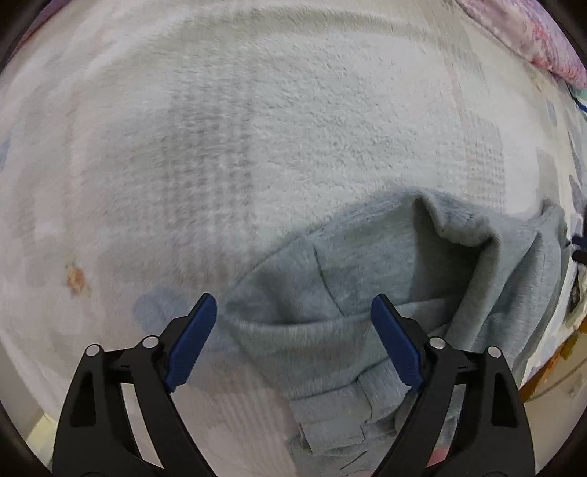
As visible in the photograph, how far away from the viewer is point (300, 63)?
0.340ft

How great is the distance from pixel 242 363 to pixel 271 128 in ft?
0.476

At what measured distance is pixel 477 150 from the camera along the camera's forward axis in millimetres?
124

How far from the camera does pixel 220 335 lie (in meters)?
0.126

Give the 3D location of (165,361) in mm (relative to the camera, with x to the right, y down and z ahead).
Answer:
(-46, 45, 62)

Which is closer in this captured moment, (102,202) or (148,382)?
(148,382)

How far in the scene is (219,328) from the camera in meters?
0.125

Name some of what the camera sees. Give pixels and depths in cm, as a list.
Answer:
- crumpled grey sweater (385, 279): 12.4 cm
- pale fleece bedspread (257, 128): 10.9 cm

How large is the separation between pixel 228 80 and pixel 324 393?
8.32 inches

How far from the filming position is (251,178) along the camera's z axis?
0.114 metres

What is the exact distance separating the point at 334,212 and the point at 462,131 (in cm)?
12.5

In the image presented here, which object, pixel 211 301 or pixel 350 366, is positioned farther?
pixel 350 366

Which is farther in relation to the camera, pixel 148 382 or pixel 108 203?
pixel 108 203

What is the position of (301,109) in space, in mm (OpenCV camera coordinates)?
(4, -70, 109)

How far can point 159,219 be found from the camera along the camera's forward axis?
0.368ft

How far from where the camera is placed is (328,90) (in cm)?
10.8

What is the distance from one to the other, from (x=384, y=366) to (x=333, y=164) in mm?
136

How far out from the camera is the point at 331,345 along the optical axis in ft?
0.395
